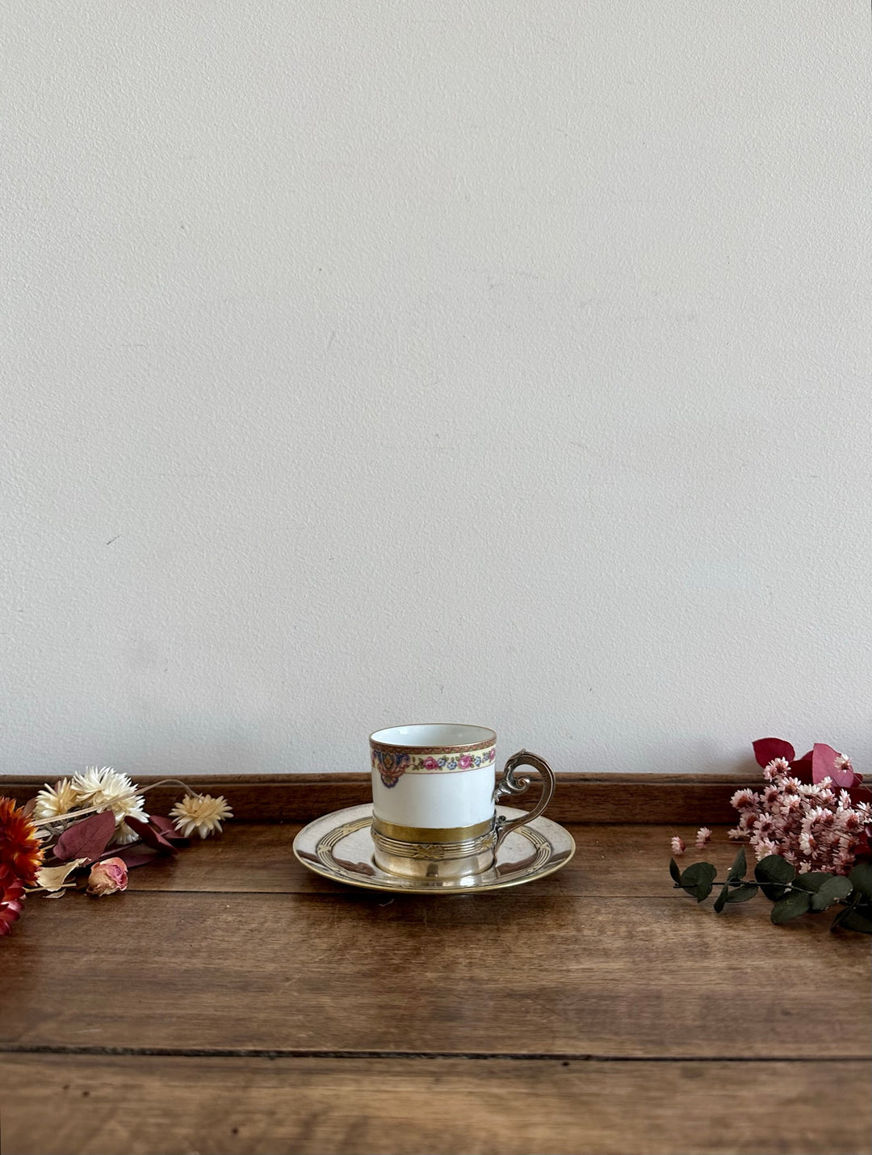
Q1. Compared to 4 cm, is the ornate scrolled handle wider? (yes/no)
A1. No

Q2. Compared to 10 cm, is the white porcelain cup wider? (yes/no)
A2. No

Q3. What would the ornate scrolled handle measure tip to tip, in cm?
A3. 4.4

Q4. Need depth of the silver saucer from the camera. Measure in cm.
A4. 44.5

